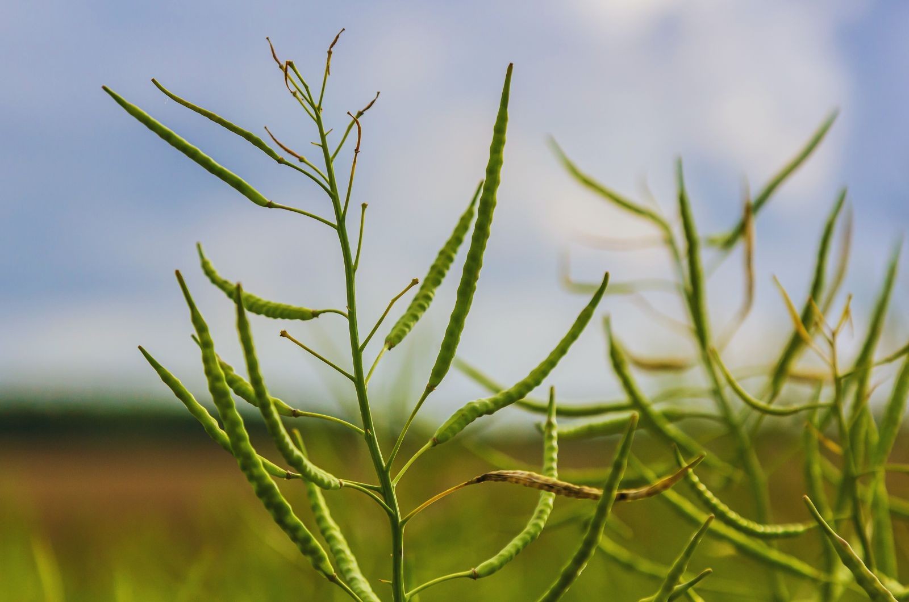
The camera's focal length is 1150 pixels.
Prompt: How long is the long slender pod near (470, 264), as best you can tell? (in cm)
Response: About 8.5 cm, I think.

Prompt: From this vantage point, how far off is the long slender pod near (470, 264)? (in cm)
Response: Around 22.9 cm.

